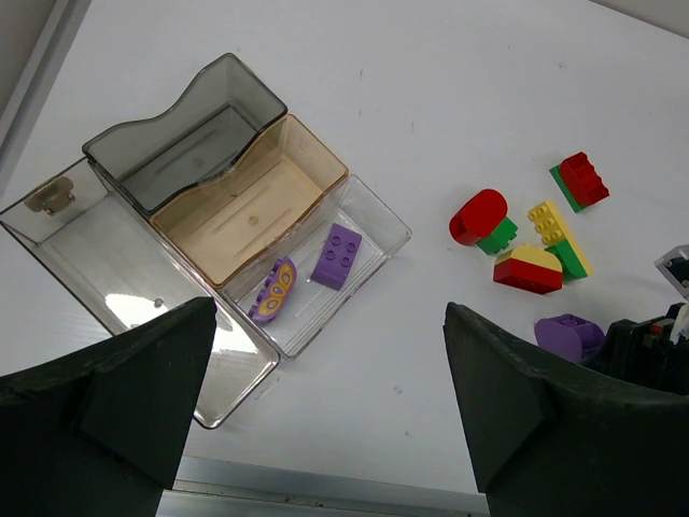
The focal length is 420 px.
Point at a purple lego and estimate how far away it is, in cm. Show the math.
Pixel: (340, 248)
Edge pixels: (325, 285), (348, 230)
Size in the image = √((348 − 325)² + (285 − 230)²) = 60 px
Real size ≈ 5.9 cm
Depth = focal length × real size / size in the image = 420 × 5.9 / 60 = 41.3 cm
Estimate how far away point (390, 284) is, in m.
0.44
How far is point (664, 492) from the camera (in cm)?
5.2
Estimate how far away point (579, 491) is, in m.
0.07
